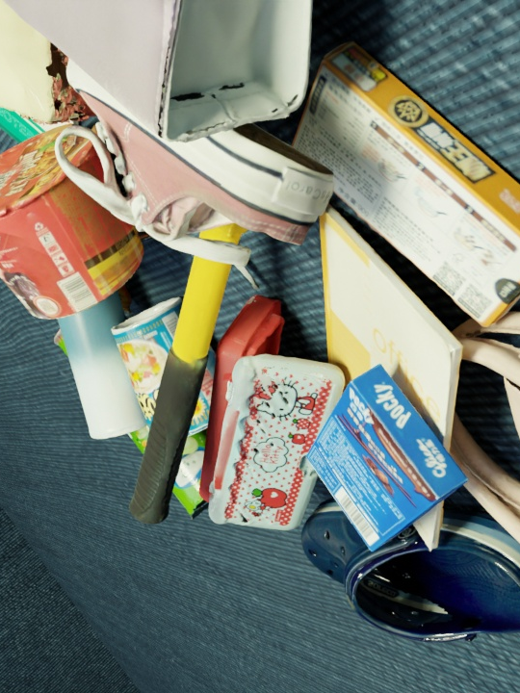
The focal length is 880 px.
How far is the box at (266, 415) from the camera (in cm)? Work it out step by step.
Edge pixels: (284, 356), (234, 524)
Actual size across the line of sight ≈ 13.9 cm
Apparent size = √((284 - 234)² + (524 - 356)²) = 175 px
Depth = focal length · actual size / apparent size = 880 · 13.9 / 175 = 69.9 cm
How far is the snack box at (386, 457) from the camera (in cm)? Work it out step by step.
Edge pixels: (347, 383), (435, 505)
Actual size across the line of sight ≈ 9.8 cm
Apparent size = √((435 - 347)² + (505 - 383)²) = 150 px
Depth = focal length · actual size / apparent size = 880 · 9.8 / 150 = 57.5 cm
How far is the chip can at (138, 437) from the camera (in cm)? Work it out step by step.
Edge pixels: (57, 332), (195, 512)
Actual size across the line of sight ≈ 23.5 cm
Apparent size = √((195 - 57)² + (512 - 332)²) = 227 px
Depth = focal length · actual size / apparent size = 880 · 23.5 / 227 = 91.1 cm
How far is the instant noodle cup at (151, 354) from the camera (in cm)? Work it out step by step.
Edge pixels: (149, 307), (196, 433)
Actual size across the line of sight ≈ 12.2 cm
Apparent size = √((196 - 149)² + (433 - 307)²) = 134 px
Depth = focal length · actual size / apparent size = 880 · 12.2 / 134 = 80.1 cm
